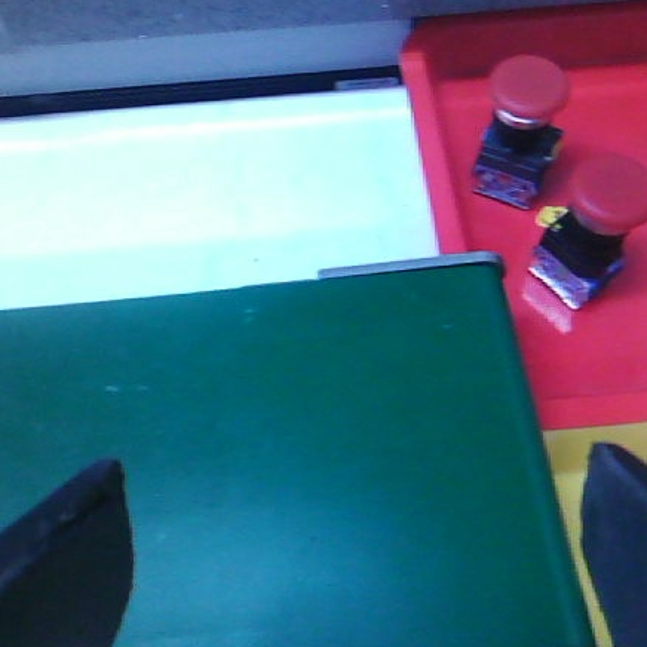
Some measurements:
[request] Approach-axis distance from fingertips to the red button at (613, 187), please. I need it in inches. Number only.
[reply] 8.4
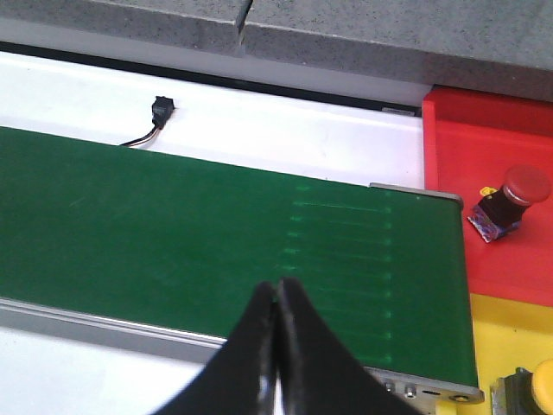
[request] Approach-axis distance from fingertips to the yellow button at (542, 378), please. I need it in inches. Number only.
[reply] 4.6
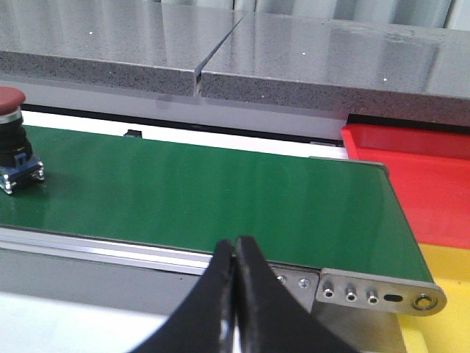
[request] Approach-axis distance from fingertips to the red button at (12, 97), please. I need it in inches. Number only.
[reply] 6.3
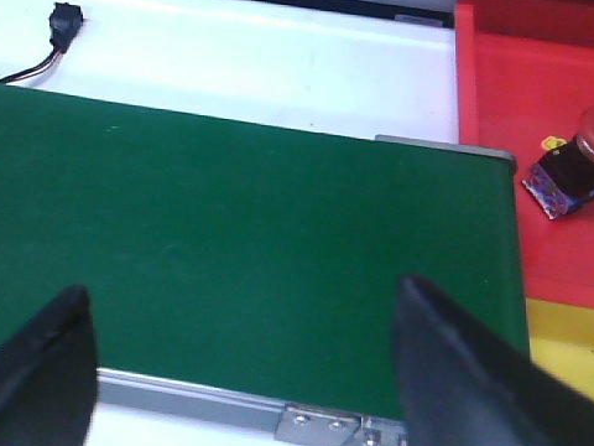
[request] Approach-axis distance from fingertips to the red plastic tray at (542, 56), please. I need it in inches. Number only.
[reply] 14.9
